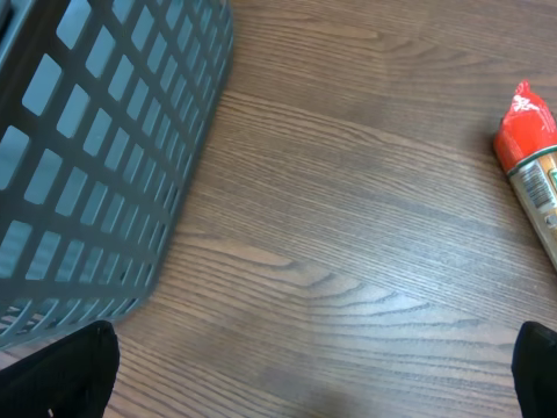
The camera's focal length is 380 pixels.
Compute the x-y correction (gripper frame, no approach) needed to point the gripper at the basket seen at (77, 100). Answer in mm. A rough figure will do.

left: 115mm and up: 39mm

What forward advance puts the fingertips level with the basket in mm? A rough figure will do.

119mm

